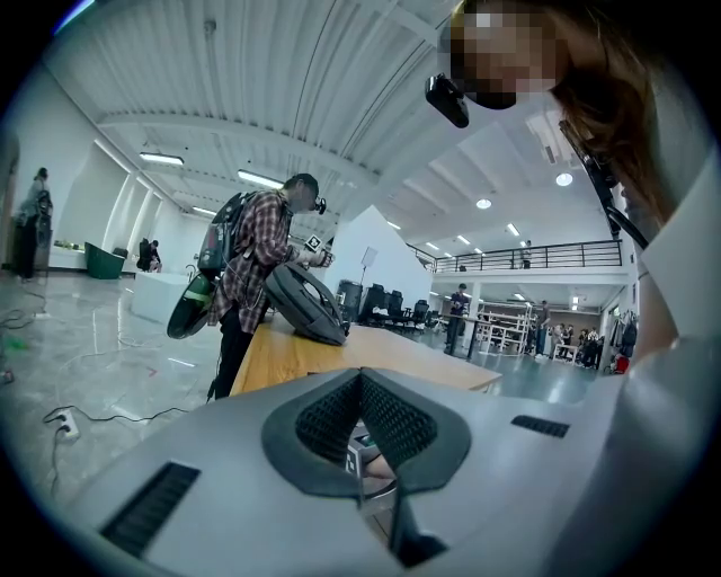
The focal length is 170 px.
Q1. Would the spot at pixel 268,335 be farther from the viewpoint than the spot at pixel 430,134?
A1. no

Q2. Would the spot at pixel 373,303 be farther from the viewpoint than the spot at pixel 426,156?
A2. yes

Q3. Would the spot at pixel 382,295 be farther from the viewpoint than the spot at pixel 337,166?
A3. yes

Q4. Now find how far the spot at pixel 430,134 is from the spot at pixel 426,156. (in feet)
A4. 0.8 feet

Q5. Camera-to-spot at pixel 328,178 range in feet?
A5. 9.1 feet

